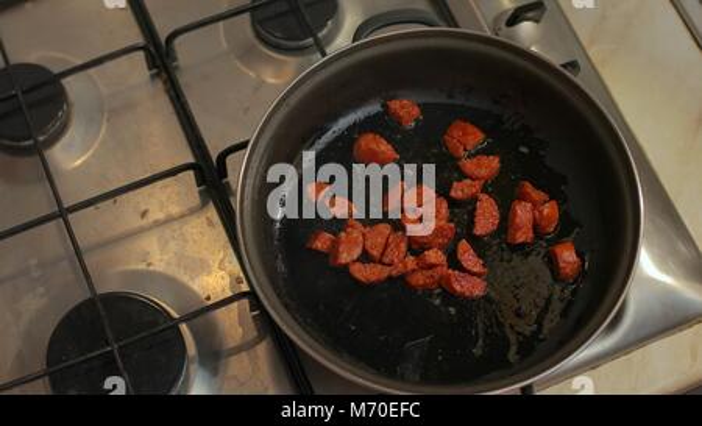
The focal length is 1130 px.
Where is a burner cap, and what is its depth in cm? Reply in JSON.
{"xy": [136, 358], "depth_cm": 78.1}
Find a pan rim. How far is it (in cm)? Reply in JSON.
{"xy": [351, 365], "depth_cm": 76.5}
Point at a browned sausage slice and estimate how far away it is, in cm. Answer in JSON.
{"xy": [464, 284], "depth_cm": 81.3}
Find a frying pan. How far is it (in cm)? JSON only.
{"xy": [515, 278], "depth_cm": 82.4}
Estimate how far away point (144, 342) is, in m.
0.78
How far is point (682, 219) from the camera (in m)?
0.83
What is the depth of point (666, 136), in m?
0.85
